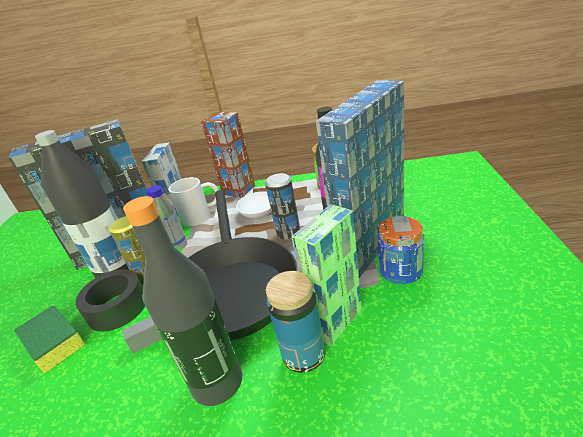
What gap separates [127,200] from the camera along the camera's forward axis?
82.3 cm

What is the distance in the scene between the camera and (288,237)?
0.80 metres

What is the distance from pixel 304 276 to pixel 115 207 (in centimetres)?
51.6

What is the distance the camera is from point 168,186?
0.94 meters

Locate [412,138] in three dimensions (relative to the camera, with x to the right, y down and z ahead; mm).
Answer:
(822, -549, 2625)

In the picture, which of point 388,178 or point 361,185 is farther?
point 388,178

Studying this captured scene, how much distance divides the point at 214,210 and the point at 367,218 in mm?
449

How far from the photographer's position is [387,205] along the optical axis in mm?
710

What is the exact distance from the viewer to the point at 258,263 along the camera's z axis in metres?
0.76

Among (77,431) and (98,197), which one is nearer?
(77,431)

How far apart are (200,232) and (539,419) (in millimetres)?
698

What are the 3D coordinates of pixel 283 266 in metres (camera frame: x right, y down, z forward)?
(-0.016, 0.090, 0.714)

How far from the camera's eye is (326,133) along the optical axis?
556mm

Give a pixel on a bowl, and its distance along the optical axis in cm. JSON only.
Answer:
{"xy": [254, 205], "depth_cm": 94.2}

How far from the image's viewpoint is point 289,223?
2.578ft

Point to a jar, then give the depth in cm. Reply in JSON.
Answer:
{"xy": [401, 250], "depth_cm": 60.7}

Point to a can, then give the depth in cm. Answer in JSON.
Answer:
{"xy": [283, 205], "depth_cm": 76.1}

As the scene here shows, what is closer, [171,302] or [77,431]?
[171,302]

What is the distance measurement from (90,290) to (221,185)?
417 millimetres

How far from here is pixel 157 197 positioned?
0.78 metres
